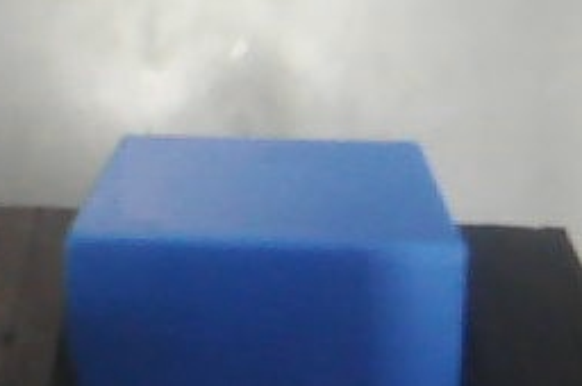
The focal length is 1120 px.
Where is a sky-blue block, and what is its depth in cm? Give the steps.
Pixel: (267, 289)
Edges: (76, 362), (458, 376)
Size in pixels = √((458 − 76)² + (376 − 362)²) = 382 px
Actual size ≈ 3.2 cm
Depth = focal length × actual size / size in pixels = 1120 × 3.2 / 382 = 9.4 cm
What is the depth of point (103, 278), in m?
0.093
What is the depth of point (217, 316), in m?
0.093
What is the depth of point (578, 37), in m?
0.227
